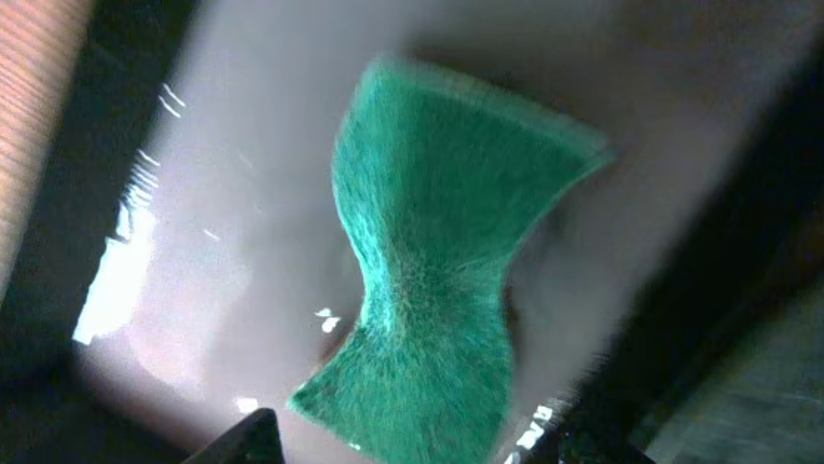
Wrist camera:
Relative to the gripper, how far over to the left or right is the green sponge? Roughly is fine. right by 1 cm
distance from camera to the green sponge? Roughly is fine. 13 cm
